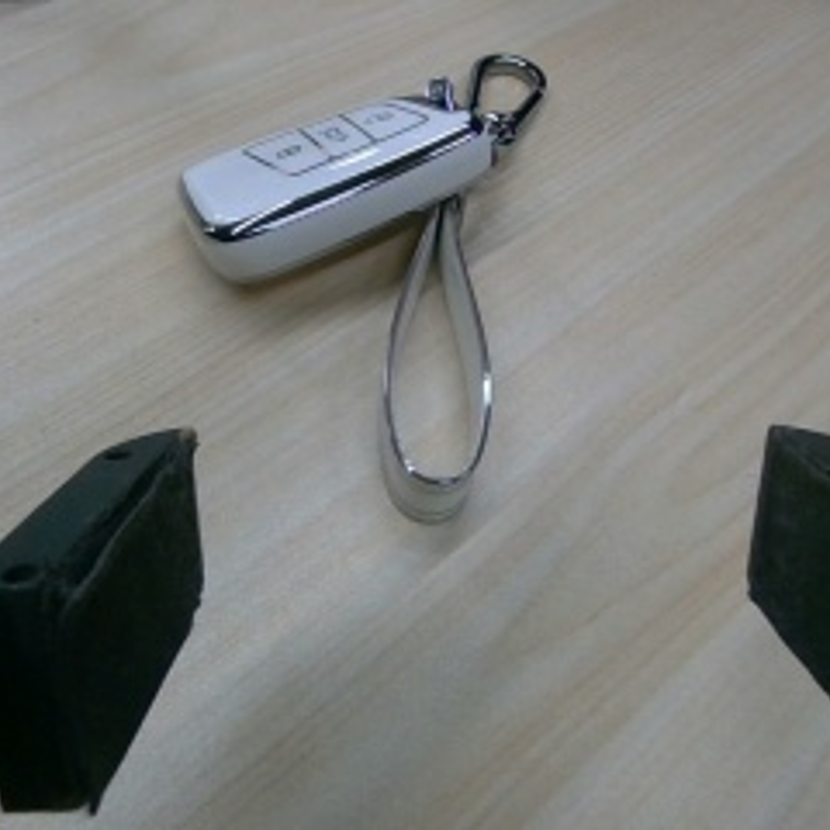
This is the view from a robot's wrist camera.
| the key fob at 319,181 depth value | 15.7 cm |
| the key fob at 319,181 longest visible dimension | 6.6 cm |
